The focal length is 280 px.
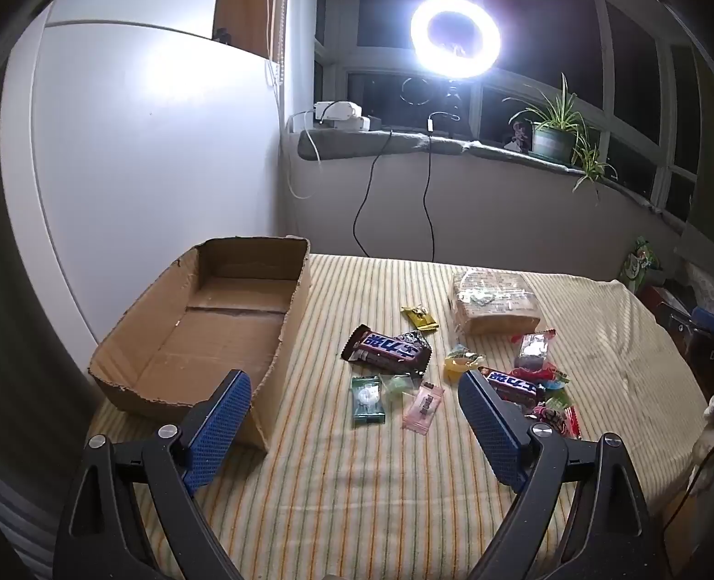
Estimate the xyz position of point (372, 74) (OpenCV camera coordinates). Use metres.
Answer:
(0.082, -1.094, 1.127)

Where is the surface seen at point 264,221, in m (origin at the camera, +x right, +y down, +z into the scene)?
(-0.216, -0.161, 0.623)

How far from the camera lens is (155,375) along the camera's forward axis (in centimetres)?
22.0

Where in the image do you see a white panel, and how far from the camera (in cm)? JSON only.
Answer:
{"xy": [145, 164], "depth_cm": 23.9}

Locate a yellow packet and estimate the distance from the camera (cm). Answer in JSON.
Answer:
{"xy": [420, 318], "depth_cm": 31.3}

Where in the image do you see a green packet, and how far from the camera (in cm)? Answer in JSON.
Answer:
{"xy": [368, 398], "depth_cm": 22.2}

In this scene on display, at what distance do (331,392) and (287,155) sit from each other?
622 mm

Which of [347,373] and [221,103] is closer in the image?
[347,373]

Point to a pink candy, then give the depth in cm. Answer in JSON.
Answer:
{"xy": [424, 407], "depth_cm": 21.9}

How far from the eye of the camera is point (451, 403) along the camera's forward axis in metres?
0.223

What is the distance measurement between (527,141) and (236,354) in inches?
57.70

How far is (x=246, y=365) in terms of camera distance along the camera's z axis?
0.813 ft

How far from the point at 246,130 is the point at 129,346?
0.456m

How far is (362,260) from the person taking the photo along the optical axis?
1.426 feet

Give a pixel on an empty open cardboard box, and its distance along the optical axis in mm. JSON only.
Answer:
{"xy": [232, 311], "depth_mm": 312}

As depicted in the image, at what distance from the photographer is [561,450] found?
5.2 cm

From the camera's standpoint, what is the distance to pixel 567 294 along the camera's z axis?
37.2 centimetres

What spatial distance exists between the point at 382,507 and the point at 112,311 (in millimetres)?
318

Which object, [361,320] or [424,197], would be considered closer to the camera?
[361,320]

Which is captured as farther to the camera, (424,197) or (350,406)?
(424,197)

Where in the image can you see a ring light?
(455, 34)

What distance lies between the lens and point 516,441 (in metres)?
0.061

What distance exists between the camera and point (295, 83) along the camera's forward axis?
625 millimetres
